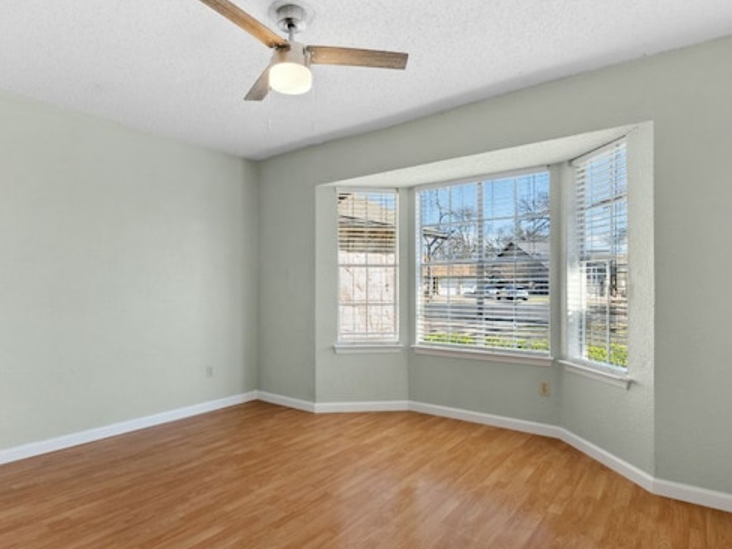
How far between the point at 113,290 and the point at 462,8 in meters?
3.49

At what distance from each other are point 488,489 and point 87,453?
3034mm

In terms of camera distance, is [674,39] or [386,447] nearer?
[674,39]

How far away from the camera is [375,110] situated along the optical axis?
12.9 feet

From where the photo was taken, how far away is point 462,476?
124 inches

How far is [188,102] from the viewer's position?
365 centimetres

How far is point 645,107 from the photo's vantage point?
3.08 metres

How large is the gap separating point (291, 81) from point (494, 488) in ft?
8.82

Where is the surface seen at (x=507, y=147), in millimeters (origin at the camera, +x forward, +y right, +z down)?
(3657, 1082, -969)

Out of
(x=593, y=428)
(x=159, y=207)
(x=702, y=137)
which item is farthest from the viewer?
(x=159, y=207)

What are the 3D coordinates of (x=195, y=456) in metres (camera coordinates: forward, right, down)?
(3.46, -1.32, 1.41)

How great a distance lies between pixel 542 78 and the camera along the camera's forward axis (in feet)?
11.2

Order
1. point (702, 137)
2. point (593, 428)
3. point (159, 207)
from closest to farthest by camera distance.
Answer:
1. point (702, 137)
2. point (593, 428)
3. point (159, 207)

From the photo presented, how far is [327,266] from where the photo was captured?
15.9 ft

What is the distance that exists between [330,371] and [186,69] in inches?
119

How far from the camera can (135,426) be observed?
411 centimetres

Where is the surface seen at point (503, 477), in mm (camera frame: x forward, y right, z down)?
(3135, 925, 1379)

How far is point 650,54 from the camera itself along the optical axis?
3.07 meters

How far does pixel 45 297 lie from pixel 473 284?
3714mm

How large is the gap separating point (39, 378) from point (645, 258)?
448 cm

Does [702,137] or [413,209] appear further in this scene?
[413,209]

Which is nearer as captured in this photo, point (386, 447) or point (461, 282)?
point (386, 447)

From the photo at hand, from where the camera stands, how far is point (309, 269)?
15.9 ft
